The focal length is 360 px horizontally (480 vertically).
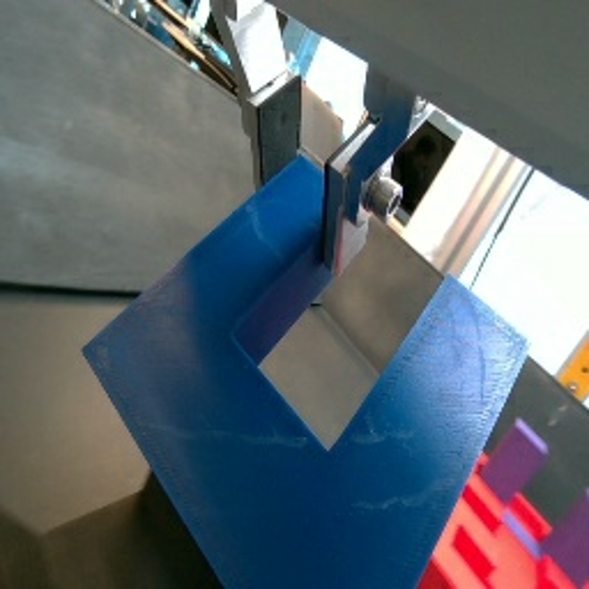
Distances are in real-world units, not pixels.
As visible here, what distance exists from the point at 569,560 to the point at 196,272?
0.393 m

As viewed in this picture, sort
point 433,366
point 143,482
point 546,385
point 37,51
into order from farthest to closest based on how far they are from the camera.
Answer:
1. point 546,385
2. point 37,51
3. point 143,482
4. point 433,366

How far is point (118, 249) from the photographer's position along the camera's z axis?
1.032 ft

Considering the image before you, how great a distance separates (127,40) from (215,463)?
367 mm

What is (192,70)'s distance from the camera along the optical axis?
0.422 m

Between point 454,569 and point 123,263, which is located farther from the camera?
point 123,263

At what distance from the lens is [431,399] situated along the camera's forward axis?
0.103 m

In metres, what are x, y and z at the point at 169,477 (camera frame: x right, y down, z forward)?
(-0.031, 0.036, 0.093)

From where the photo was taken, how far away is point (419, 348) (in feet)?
0.363

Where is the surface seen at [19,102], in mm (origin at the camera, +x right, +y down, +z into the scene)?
(-199, -107, 264)

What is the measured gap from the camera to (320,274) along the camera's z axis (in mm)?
141

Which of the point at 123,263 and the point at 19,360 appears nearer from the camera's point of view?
the point at 19,360

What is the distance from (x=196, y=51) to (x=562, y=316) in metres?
2.739

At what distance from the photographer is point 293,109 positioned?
140mm

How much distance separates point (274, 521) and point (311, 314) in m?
0.480

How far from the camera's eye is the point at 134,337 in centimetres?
11.1

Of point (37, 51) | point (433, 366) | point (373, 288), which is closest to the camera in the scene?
point (433, 366)

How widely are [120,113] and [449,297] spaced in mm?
327

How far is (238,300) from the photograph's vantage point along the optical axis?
0.118 metres

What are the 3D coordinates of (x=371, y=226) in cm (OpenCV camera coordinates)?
(13.9, -8.4, 59.7)

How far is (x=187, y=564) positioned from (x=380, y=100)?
184mm

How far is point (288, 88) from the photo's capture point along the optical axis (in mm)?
133

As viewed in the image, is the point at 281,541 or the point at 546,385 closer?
the point at 281,541
